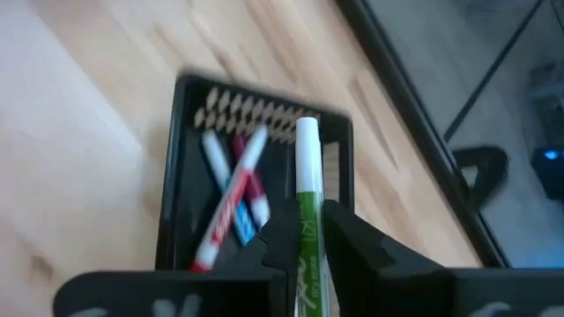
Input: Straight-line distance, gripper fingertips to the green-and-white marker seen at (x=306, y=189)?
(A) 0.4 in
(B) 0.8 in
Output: (A)
